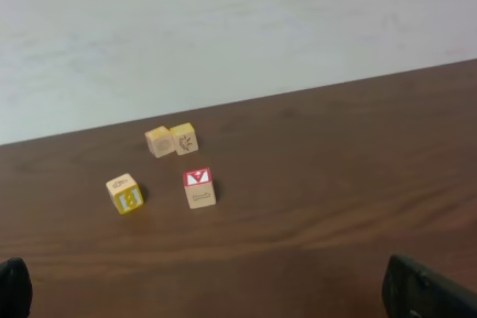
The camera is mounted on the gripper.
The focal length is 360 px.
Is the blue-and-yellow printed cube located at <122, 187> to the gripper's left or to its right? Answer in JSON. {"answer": "left"}
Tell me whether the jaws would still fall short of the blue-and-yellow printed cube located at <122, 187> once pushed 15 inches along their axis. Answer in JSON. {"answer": false}
